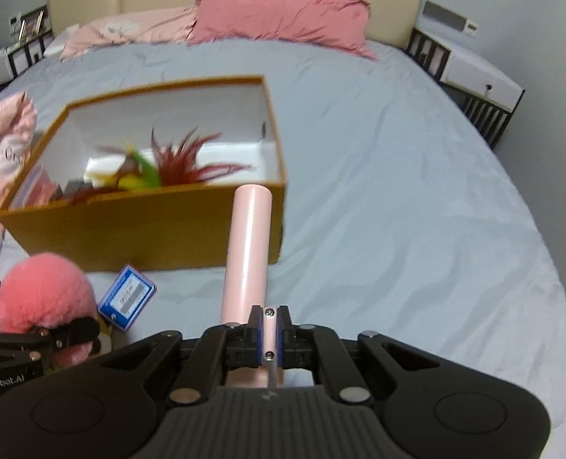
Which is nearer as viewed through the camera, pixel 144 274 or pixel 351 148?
pixel 144 274

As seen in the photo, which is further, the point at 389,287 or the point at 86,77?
the point at 86,77

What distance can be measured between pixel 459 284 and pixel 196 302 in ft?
1.072

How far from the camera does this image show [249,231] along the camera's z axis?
0.161m

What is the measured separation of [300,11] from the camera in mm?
902

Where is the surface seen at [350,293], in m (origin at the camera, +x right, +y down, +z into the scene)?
(0.074, 0.070, 0.304)

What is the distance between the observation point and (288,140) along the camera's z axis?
0.473 m

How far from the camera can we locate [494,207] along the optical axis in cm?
44.8

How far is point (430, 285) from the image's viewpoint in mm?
320

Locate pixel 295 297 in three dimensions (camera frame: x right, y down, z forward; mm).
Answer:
(13, 71, 295)

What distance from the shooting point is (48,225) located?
0.216 m

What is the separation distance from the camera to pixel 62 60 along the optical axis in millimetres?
795

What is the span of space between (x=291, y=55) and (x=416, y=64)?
24.37 inches

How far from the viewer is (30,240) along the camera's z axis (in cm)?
22.9

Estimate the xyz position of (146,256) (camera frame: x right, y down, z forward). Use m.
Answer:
(-0.139, 0.026, 0.272)

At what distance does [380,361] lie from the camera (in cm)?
6.8

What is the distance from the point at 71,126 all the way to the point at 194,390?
434mm

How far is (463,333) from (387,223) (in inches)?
7.07

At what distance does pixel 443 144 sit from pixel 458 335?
0.447m

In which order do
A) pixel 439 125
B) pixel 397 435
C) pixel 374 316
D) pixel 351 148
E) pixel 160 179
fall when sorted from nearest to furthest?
pixel 397 435 → pixel 160 179 → pixel 374 316 → pixel 351 148 → pixel 439 125

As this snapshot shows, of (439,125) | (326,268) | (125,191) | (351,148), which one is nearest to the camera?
(125,191)

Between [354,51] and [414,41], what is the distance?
51.2 centimetres
